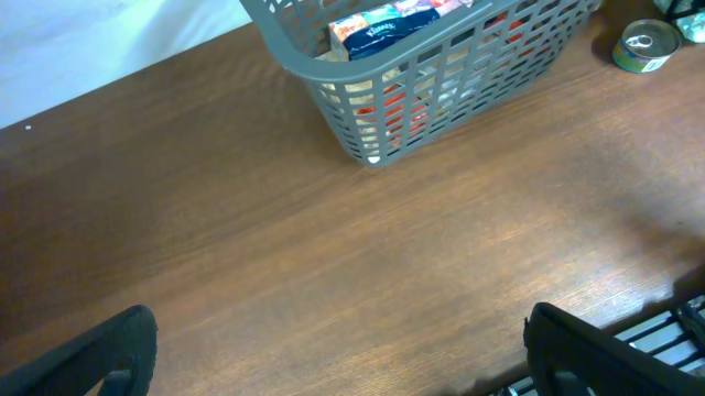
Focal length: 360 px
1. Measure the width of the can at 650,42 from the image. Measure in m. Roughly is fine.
0.07 m
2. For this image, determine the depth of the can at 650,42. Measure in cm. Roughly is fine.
54 cm
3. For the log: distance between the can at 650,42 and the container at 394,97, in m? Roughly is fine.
0.45 m
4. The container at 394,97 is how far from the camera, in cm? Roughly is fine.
38 cm
